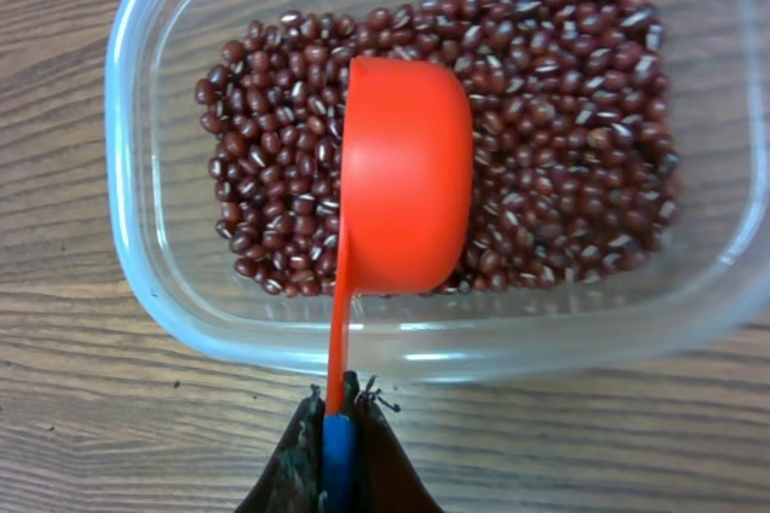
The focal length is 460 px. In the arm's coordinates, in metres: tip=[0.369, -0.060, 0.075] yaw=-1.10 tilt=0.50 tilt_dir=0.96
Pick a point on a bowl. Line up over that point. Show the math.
Bowl: pixel (737, 49)
Going straight down, the gripper lands at: (408, 347)
Gap right in the image ≈ 0.107 m
Gap up in the image ≈ 0.102 m
Image right, in the arm's axes = (cos(yaw), sin(yaw)) = (cos(-1.10), sin(-1.10)) = (0.454, -0.891)
Image up, in the arm's axes = (-sin(yaw), cos(yaw)) = (0.891, 0.454)
Move = gap right × image right + gap up × image up = 0.107 × (0.454, -0.891) + 0.102 × (0.891, 0.454) = (0.139, -0.049) m
Target = tip + move = (0.369, -0.060) + (0.139, -0.049) = (0.508, -0.109) m
Distance to move = √(0.139² + (-0.049)²) = 0.147 m
Lined up before moving (within 0.02 m)? 0.147 ≥ 0.02, so no
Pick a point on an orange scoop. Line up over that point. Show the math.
Orange scoop: pixel (408, 137)
Going straight down, the gripper lands at: (408, 347)
Gap right in the image ≈ 0.011 m
Gap up in the image ≈ 0.061 m
Image right, in the arm's axes = (cos(yaw), sin(yaw)) = (cos(-1.10), sin(-1.10)) = (0.454, -0.891)
Image up, in the arm's axes = (-sin(yaw), cos(yaw)) = (0.891, 0.454)
Move = gap right × image right + gap up × image up = 0.011 × (0.454, -0.891) + 0.061 × (0.891, 0.454) = (0.059, 0.018) m
Target = tip + move = (0.369, -0.060) + (0.059, 0.018) = (0.428, -0.042) m
Distance to move = √(0.059² + 0.018²) = 0.062 m
Lined up before moving (within 0.02 m)? 0.062 ≥ 0.02, so no
